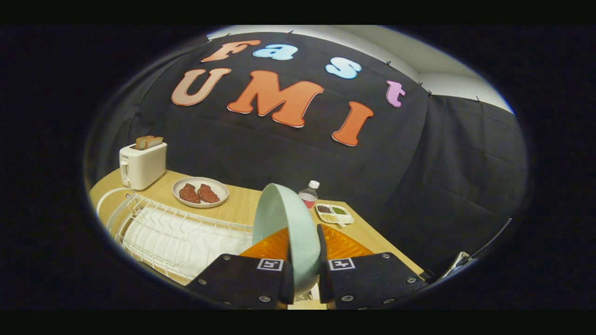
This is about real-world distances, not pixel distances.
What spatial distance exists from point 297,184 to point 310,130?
0.290 meters

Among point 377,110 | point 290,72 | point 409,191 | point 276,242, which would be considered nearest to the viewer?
point 276,242

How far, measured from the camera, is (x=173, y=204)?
315 millimetres

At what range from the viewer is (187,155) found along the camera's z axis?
54.5 centimetres

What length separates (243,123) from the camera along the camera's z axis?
1.822 feet

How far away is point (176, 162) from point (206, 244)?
53.1 cm

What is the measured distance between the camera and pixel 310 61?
49.4 centimetres

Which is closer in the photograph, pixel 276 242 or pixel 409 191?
pixel 276 242

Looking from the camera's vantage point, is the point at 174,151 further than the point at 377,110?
No

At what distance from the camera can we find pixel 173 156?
20.65 inches

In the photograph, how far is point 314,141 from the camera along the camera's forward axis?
64.7 cm

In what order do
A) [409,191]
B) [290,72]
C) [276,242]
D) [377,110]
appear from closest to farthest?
1. [276,242]
2. [290,72]
3. [377,110]
4. [409,191]

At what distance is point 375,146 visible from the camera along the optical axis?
0.721m

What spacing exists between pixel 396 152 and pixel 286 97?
68.7 centimetres

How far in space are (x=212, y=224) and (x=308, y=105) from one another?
59.8 centimetres

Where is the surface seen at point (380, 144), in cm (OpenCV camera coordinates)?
(42.8, -18.0, 72.3)

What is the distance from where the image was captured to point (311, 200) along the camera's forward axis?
18.03 inches

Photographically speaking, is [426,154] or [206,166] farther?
[426,154]

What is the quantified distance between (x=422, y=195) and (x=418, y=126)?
50.9cm

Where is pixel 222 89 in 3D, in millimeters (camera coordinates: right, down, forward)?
(-323, -402, 475)

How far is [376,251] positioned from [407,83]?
1066mm

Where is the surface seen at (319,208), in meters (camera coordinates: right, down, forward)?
(0.079, 0.164, 0.615)

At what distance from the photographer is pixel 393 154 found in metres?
0.763
